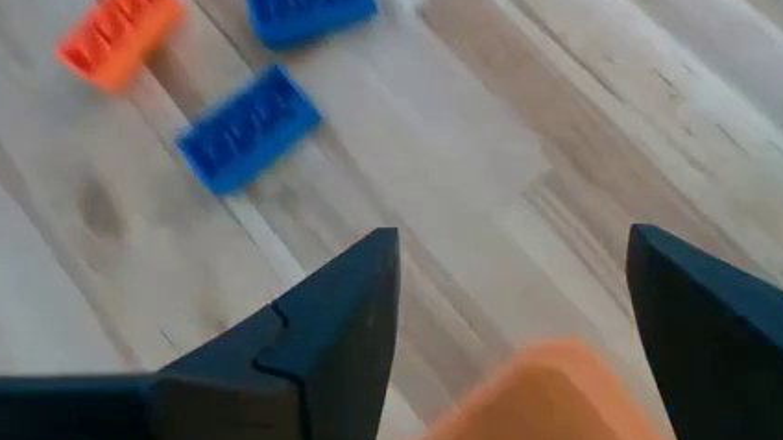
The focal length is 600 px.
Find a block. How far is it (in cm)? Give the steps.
Pixel: (250, 130)
Edge pixels: (195, 173), (302, 91)
Apparent span = √((302 - 195)² + (173 - 91)²) = 135 px
True span ≈ 6.7 cm
Depth = focal length × true span / apparent span = 600 × 6.7 / 135 = 29.8 cm
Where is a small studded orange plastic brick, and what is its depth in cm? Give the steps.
Pixel: (109, 43)
Edge pixels: (94, 8), (149, 55)
Apparent span = √((149 - 94)² + (55 - 8)²) = 72 px
True span ≈ 3.8 cm
Depth = focal length × true span / apparent span = 600 × 3.8 / 72 = 31.7 cm
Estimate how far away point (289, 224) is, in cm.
30.5
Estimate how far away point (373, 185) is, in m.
0.308
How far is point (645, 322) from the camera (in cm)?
9.6
